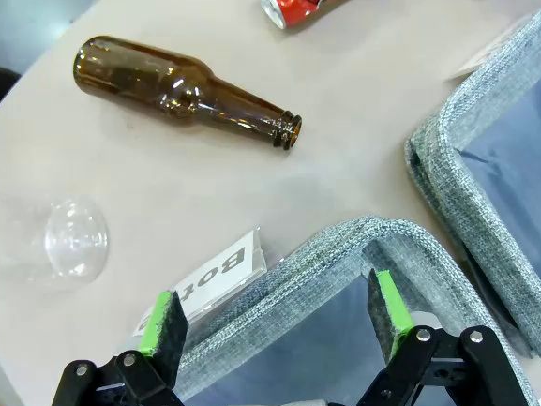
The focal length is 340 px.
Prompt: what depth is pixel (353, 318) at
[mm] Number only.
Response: 235

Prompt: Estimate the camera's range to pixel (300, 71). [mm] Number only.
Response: 261

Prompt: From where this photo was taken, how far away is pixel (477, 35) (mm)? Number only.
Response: 243

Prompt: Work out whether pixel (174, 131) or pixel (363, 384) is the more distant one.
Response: pixel (174, 131)

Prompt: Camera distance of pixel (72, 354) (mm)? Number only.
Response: 267

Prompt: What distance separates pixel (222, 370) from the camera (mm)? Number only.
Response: 241

